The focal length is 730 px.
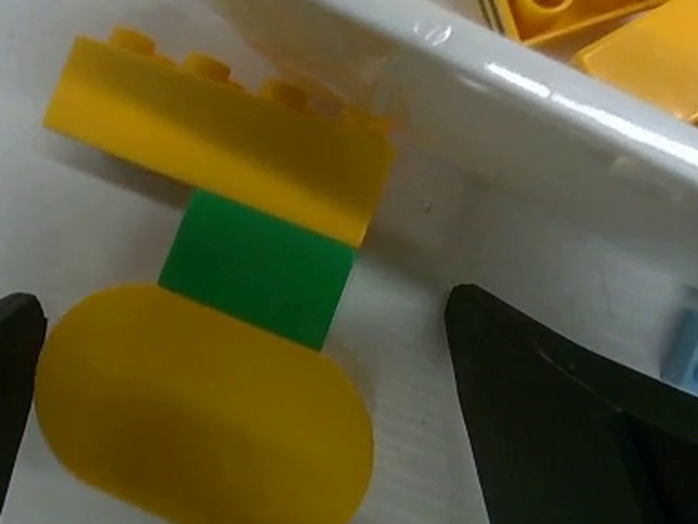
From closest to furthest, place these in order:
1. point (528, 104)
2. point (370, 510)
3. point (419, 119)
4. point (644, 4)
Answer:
point (528, 104) < point (419, 119) < point (644, 4) < point (370, 510)

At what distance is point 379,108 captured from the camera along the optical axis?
0.12 m

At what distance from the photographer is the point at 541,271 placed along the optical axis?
15.7 cm

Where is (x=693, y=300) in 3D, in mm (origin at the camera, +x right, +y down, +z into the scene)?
(70, 8, 156)

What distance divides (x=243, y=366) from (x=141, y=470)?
2.6cm

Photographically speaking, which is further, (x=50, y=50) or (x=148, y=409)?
(x=50, y=50)

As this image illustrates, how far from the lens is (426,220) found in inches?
6.20

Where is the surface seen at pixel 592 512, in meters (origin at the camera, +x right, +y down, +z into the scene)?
(0.028, 0.029, 0.088)

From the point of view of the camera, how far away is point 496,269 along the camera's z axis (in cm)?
15.7

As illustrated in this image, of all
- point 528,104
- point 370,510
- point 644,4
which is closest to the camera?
point 528,104

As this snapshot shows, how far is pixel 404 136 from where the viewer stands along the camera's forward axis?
0.15 meters

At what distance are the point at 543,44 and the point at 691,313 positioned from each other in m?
0.06

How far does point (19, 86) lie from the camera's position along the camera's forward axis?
15.9 centimetres

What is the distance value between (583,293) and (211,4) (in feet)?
0.34

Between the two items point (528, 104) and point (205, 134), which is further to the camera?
point (205, 134)

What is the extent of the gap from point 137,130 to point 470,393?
7.8cm

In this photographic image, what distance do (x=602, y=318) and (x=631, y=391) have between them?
0.07 metres

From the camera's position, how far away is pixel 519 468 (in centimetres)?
11.2

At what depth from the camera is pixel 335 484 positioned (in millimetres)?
127

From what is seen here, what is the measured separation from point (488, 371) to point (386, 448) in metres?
0.04

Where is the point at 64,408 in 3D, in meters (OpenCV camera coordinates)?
(-0.051, 0.026, 0.127)

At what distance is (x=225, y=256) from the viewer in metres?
0.13

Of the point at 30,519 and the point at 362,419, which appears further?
the point at 30,519
